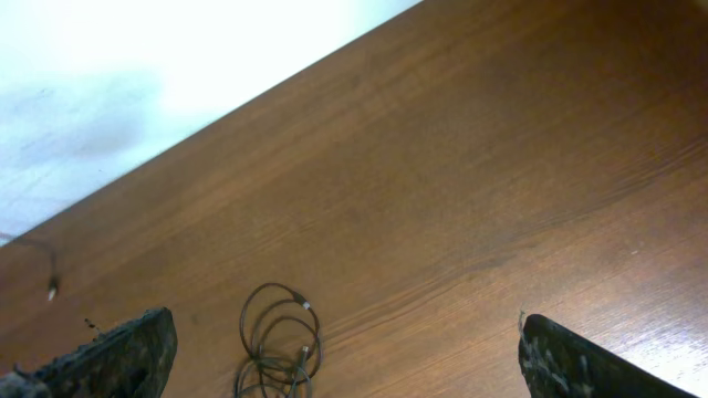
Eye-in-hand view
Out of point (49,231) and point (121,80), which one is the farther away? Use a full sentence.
Between point (121,80) and point (49,231), the one that lies farther from the camera is point (49,231).

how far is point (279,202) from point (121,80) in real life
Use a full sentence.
Measured in 3D, the distance from point (121,80) to point (279,202) is 26.6 cm.

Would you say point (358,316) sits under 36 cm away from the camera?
No

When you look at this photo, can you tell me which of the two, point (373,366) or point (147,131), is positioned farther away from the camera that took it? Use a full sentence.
Seen from the camera, of point (373,366) and point (147,131) the further one is point (147,131).

